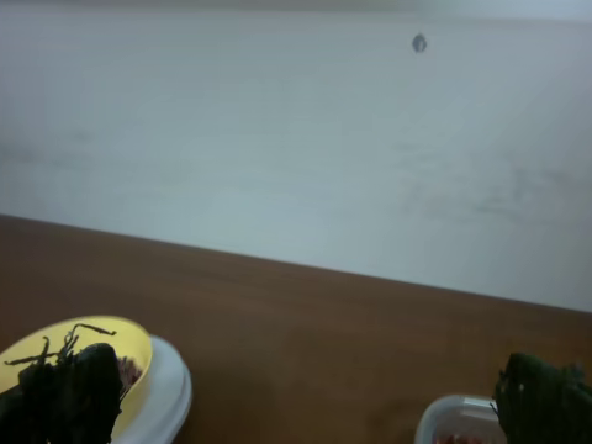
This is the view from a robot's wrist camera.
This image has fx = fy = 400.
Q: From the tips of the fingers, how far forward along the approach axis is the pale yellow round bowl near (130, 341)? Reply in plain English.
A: About 0.210 m.
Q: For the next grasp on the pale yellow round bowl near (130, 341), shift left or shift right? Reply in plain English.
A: Left, that's it.
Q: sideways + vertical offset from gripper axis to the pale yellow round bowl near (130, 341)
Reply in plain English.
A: Shift 0.168 m left and 0.177 m down.
